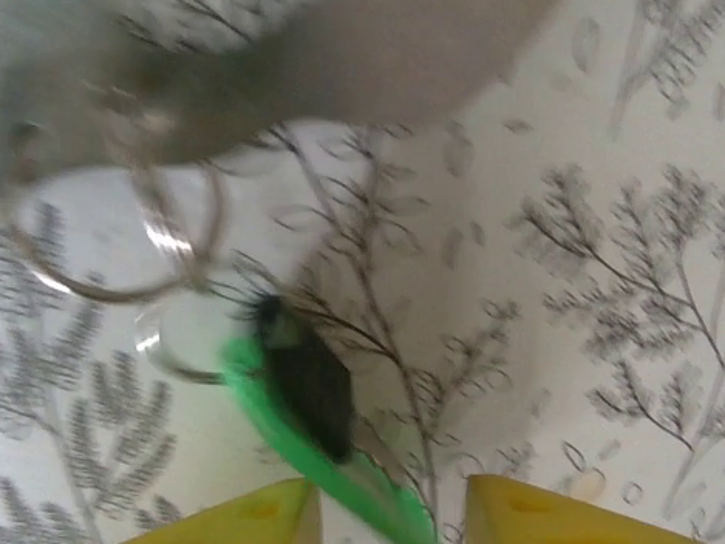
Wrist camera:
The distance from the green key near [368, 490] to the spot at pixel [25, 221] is 6.3 centimetres.
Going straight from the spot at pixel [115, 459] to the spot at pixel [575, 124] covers 8.4 centimetres.
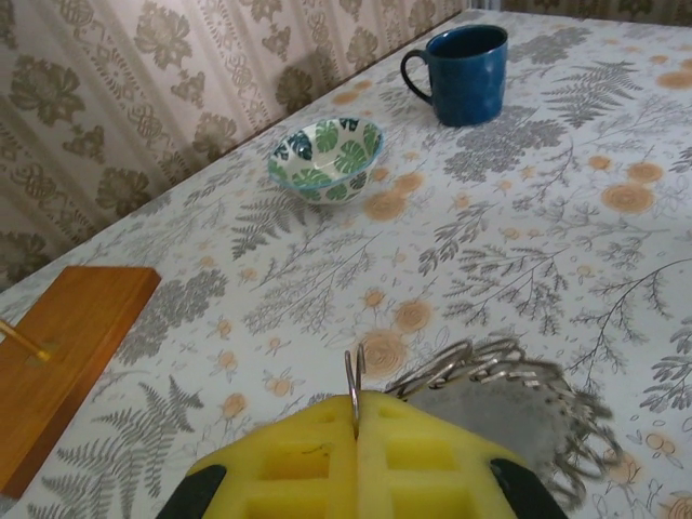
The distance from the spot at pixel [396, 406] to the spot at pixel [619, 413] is 24.0 centimetres.
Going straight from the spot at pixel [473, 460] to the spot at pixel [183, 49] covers 57.7 centimetres.
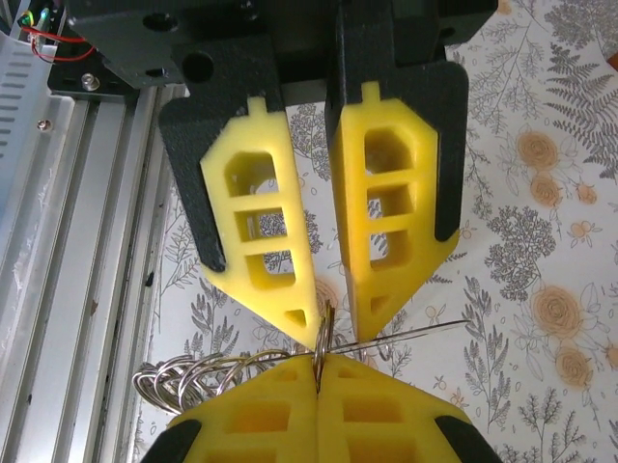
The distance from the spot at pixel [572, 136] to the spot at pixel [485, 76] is 10.0 centimetres.
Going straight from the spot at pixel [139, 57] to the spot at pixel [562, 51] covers 45.1 centimetres.
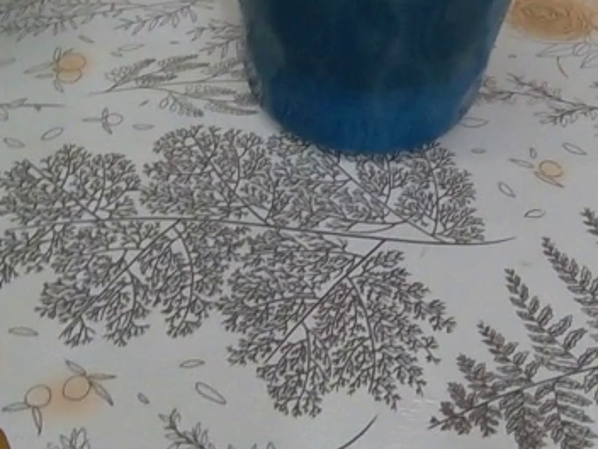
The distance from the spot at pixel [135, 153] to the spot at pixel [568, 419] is 15.1 centimetres.
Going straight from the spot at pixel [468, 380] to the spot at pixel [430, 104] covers 8.3 centimetres.
